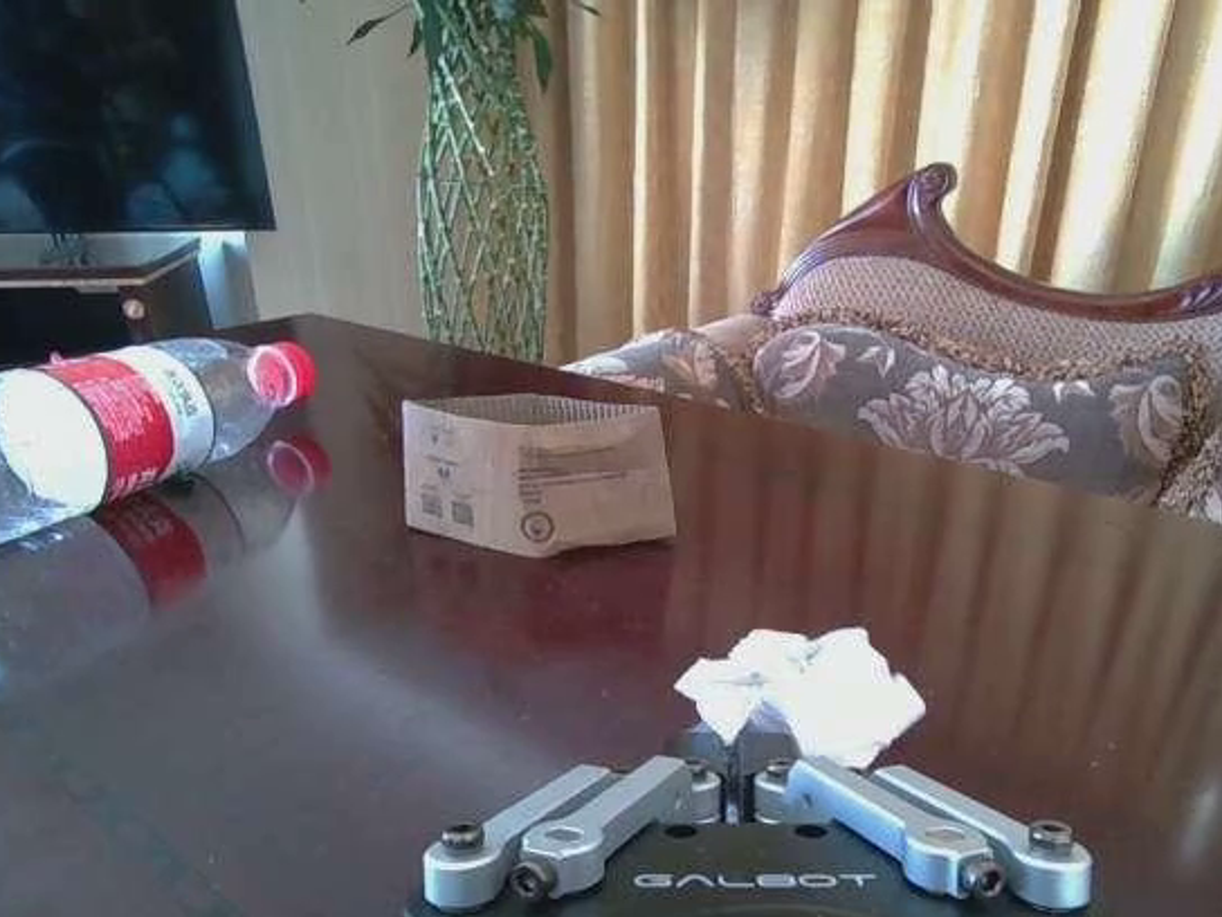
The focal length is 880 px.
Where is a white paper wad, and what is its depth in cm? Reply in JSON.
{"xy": [520, 473], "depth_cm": 33.1}
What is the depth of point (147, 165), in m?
2.05
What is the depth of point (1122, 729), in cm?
25.2
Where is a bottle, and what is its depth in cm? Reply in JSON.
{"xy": [86, 432], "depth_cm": 35.5}
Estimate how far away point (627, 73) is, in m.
2.39
